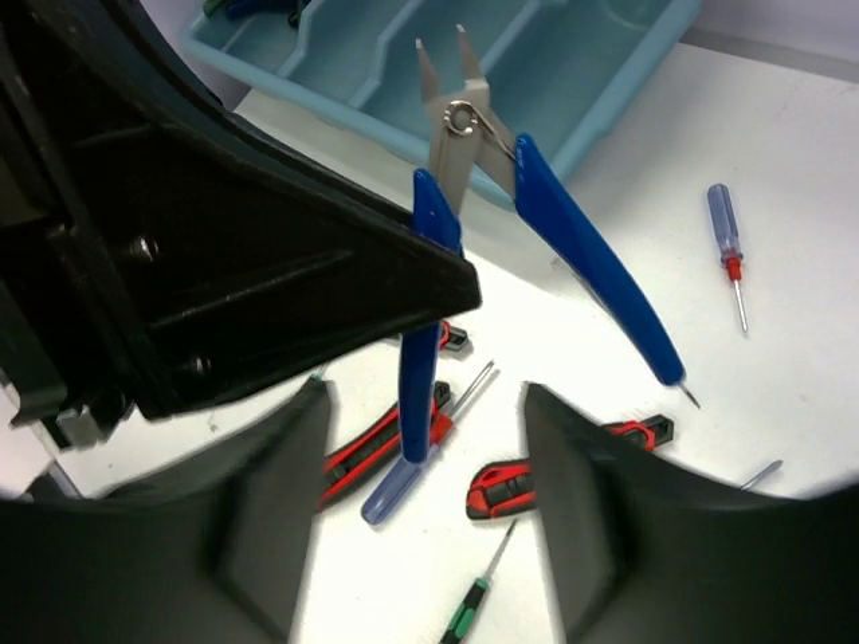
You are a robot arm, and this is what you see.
Question: distance from fingertips to the red-and-black utility knife at column 502, row 486? No need to be exact.
Answer: around 26 cm

Question: distance from fingertips to the small green screwdriver at column 466, row 611? No need to be exact.
Answer: around 29 cm

Question: distance from fingertips to the pliers at column 470, row 137? No need to be exact.
Answer: around 7 cm

